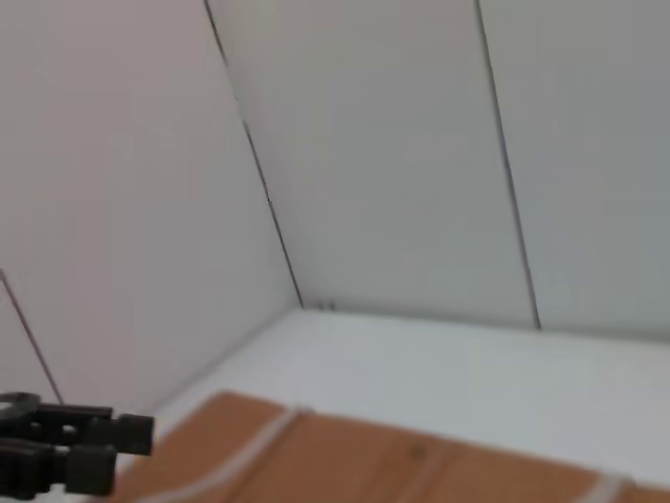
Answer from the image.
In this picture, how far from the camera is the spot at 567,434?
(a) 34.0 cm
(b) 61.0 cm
b
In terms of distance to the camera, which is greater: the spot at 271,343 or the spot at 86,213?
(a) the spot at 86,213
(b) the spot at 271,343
b
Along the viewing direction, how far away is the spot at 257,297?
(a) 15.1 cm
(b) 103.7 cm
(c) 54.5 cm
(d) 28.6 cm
b
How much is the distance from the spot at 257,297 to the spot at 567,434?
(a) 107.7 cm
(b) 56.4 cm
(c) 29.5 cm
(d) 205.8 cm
b
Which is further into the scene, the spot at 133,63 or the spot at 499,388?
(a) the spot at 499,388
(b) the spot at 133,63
b
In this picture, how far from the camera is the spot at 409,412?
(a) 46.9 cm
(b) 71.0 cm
b
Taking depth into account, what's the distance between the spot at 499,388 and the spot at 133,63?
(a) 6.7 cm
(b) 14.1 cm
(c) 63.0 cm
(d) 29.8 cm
c
